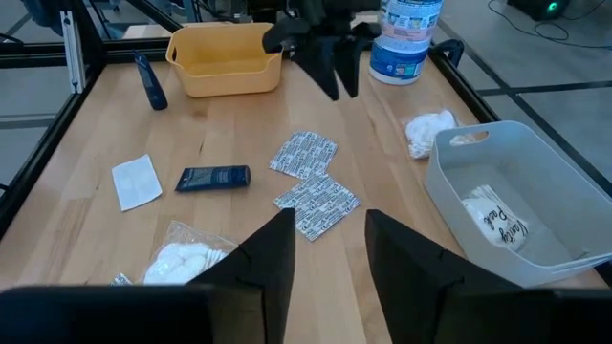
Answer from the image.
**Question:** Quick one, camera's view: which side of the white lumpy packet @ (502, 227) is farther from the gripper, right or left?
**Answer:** Right

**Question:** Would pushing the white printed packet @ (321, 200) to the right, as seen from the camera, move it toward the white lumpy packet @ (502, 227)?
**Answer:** Yes

